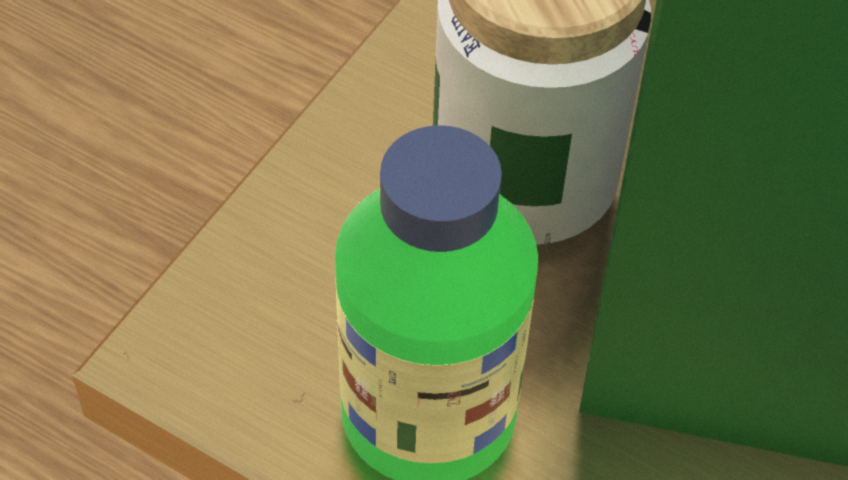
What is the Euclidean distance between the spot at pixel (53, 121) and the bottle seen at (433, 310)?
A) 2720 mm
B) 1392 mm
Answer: B)
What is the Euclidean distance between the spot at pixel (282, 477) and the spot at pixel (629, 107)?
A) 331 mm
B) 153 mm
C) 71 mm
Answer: B)
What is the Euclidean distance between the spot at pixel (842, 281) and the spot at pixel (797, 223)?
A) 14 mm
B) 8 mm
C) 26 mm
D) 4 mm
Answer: C)
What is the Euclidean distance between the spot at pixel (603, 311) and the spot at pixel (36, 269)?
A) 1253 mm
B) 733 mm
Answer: A)
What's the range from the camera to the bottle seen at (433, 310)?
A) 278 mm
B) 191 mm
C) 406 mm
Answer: C)
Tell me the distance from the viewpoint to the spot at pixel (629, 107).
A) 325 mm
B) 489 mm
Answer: B)
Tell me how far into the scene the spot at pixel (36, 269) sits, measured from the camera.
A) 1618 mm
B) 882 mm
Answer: A)
